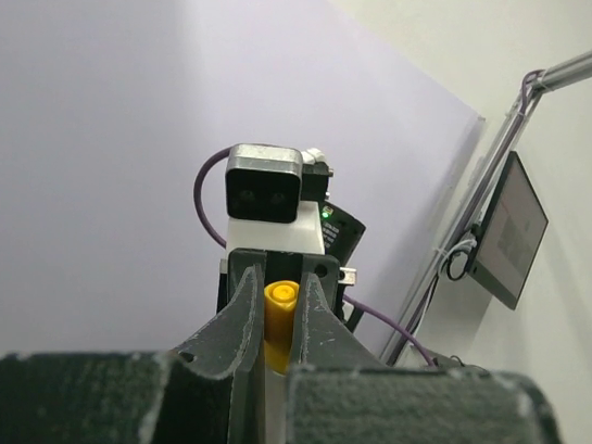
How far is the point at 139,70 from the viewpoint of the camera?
72.9cm

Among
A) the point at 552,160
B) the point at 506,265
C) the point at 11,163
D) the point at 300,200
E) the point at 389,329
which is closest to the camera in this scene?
the point at 300,200

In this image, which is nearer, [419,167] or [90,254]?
[90,254]

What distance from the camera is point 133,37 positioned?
0.725 meters

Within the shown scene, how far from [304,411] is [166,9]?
82.7 cm

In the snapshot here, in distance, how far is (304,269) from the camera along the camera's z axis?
0.744 ft

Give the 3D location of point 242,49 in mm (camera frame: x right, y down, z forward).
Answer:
(-94, -305, 759)

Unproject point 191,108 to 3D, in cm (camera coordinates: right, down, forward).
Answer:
(-18.1, -19.8, 74.6)

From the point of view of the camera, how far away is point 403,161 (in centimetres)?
83.0

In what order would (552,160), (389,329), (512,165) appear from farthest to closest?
(552,160), (389,329), (512,165)

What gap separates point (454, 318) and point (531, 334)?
0.215 meters

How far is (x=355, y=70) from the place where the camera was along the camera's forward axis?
80.1 centimetres

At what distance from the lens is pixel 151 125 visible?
28.97 inches

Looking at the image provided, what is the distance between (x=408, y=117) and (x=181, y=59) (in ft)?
1.422

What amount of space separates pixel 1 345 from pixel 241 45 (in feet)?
2.150

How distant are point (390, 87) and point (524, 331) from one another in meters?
0.636

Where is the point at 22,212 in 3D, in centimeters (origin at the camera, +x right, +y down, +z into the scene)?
(-45.2, -1.6, 70.8)

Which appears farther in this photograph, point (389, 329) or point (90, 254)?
point (389, 329)

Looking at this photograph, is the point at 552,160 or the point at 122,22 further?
the point at 552,160

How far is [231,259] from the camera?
226 millimetres

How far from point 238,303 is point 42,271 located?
0.737m

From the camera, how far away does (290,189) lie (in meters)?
0.235

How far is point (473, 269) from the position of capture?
64.5cm
